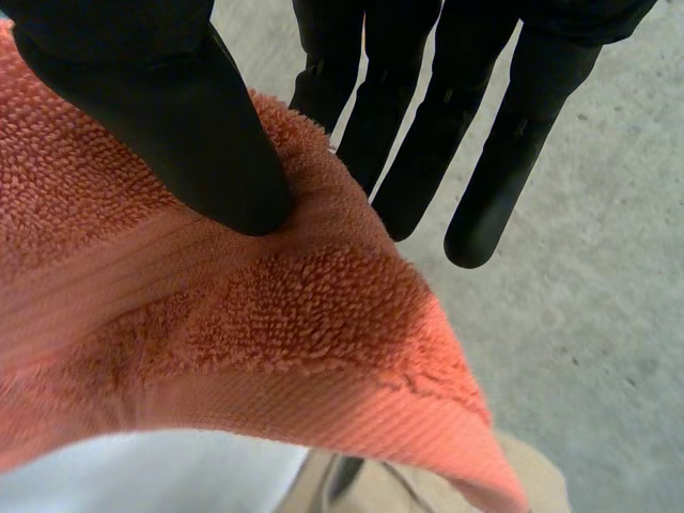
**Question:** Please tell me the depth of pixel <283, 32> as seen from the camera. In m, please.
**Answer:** The depth is 0.634 metres.

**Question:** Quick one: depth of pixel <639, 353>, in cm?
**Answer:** Its depth is about 55.2 centimetres.

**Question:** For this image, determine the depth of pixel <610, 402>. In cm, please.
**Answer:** Close to 57.8 centimetres.

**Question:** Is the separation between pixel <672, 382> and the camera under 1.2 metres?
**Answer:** yes

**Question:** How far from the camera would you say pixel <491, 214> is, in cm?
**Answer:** 11.9 centimetres, roughly.

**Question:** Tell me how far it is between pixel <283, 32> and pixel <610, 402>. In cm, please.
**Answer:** About 71.3 centimetres, straight-line.

